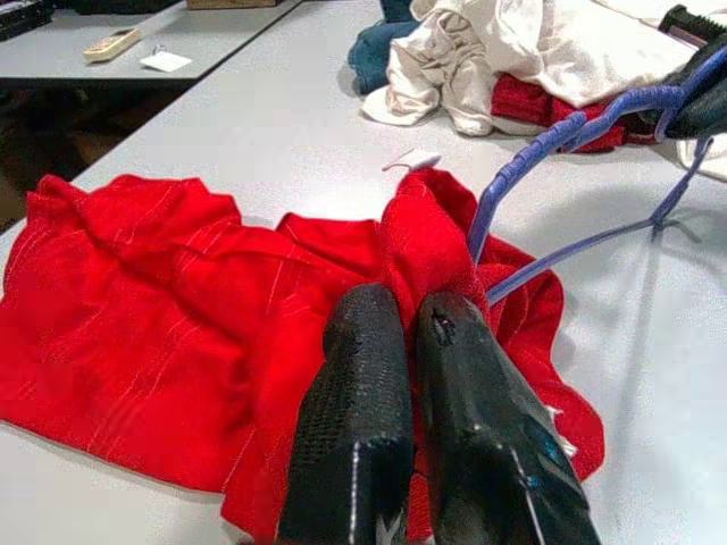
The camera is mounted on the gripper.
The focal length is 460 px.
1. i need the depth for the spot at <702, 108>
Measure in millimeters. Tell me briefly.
The camera sees the spot at <702, 108> at a depth of 188 millimeters.
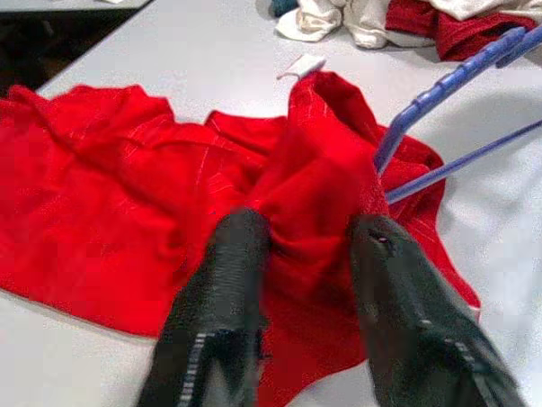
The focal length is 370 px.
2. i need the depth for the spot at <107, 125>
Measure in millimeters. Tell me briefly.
The camera sees the spot at <107, 125> at a depth of 346 millimeters.
